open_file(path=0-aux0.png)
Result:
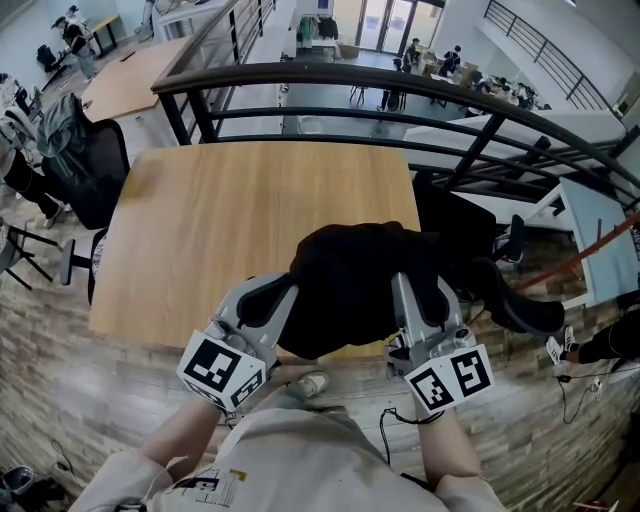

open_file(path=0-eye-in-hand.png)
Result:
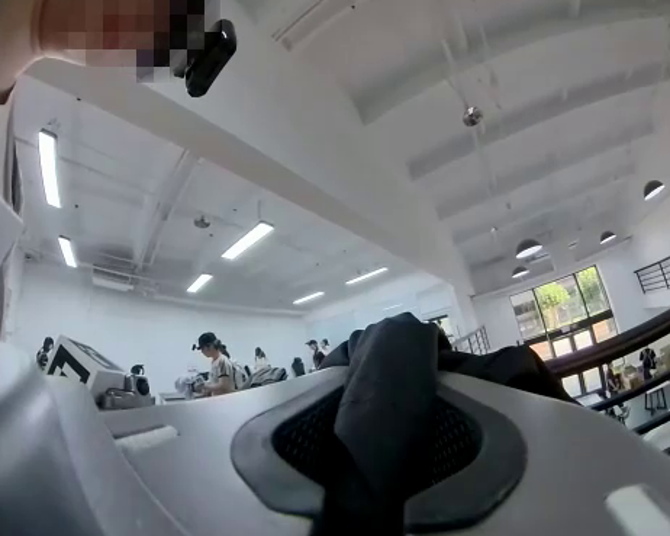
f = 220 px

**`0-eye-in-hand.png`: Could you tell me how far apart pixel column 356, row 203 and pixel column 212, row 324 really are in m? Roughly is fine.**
6.8 meters.

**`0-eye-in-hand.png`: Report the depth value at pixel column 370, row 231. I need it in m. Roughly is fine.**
2.0 meters.

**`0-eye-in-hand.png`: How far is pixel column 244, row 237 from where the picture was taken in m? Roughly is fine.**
3.2 meters.

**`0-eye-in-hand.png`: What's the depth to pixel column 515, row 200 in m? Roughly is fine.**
3.8 meters.

